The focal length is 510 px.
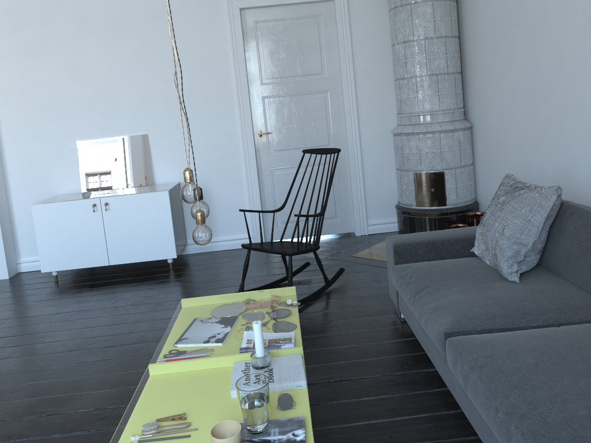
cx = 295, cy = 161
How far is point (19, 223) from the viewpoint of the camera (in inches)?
198

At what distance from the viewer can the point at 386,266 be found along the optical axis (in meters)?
4.11

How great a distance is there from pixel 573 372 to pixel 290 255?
1962mm

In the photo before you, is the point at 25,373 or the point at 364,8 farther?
the point at 364,8

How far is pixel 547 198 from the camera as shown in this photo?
2.49 metres

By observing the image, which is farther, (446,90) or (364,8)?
(364,8)

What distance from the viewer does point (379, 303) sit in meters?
3.36

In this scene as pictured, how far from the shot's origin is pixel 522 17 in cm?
350

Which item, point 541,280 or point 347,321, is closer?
point 541,280

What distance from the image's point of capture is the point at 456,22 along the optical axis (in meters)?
4.49

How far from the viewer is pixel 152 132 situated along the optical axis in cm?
499

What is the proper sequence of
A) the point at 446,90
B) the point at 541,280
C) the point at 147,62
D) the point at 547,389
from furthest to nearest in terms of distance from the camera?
1. the point at 147,62
2. the point at 446,90
3. the point at 541,280
4. the point at 547,389

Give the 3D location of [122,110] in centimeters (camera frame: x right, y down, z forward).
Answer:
(-169, -49, 496)

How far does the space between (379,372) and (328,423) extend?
1.50 feet

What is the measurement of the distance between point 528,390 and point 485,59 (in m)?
3.13

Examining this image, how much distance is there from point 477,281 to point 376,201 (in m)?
2.62

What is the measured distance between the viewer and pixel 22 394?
2.64m

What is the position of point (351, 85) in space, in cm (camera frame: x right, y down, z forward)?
(55, -75, 500)

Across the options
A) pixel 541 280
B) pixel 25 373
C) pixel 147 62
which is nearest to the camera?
pixel 541 280

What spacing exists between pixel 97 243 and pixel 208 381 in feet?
18.1

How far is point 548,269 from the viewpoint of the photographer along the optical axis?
263cm

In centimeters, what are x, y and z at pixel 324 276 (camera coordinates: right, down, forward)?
(21, 84, 369)

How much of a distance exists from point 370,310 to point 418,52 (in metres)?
2.29
